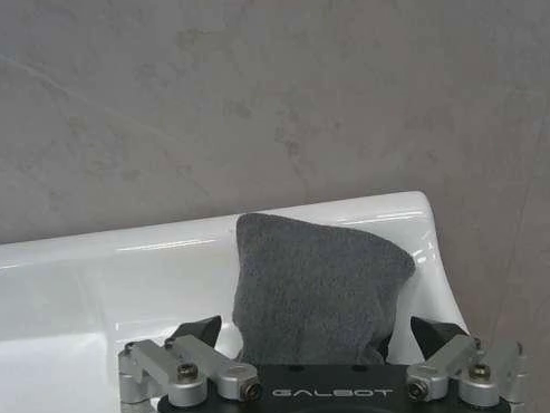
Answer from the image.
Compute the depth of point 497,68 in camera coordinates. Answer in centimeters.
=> I'd say 24.4 centimetres.
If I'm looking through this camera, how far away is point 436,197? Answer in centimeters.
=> I'd estimate 29.3 centimetres.
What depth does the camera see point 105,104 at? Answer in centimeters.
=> Close to 25.0 centimetres.
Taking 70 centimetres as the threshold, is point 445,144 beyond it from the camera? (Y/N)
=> N.
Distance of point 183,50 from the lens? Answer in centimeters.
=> I'd estimate 23.5 centimetres.
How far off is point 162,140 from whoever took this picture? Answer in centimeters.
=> The depth is 26.3 centimetres.
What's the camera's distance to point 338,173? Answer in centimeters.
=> Estimated at 28.0 centimetres.
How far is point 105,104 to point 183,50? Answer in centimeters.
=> About 5.5 centimetres.
